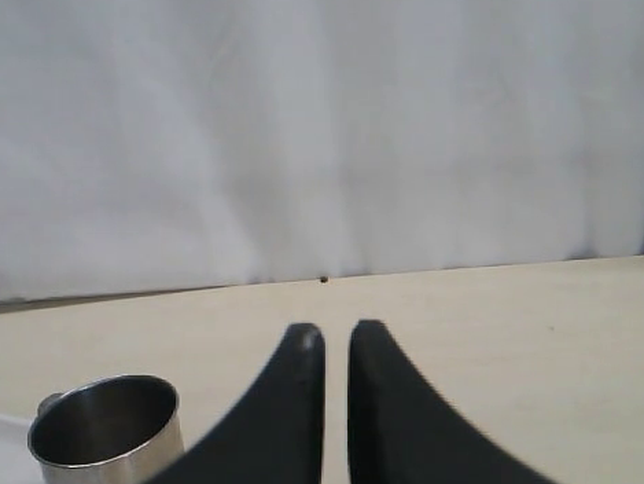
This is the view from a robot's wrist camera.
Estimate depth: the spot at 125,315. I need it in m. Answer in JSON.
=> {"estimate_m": 0.689}
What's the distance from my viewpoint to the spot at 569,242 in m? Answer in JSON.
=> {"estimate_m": 0.751}
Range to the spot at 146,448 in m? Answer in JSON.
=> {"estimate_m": 0.363}
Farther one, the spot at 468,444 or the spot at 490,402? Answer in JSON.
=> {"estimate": "spot at 490,402"}
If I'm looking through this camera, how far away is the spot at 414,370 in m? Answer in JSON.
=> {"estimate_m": 0.099}
